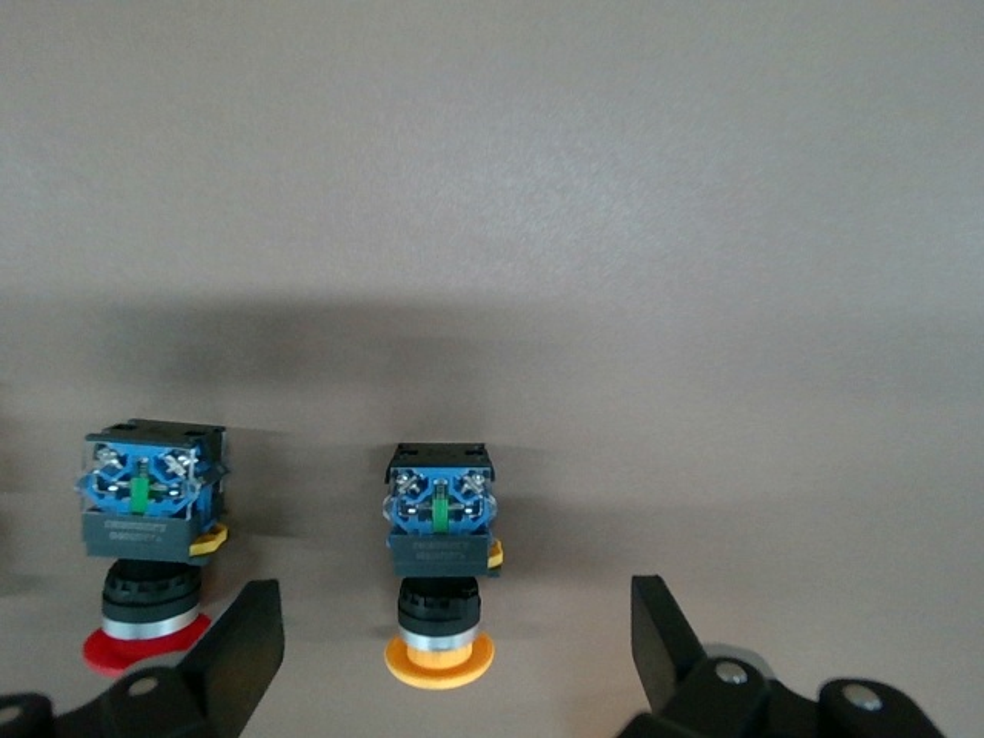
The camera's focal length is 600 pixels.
Which way, left or right, should the view swing so the shot moves off the yellow button at 442,571 and onto the red button at 146,555?
Options: left | right
-> left
If the red button at 146,555 is dragged toward the yellow button at 442,571, which side of the red button at 146,555 leads, right or left?
Options: left | right
-> right
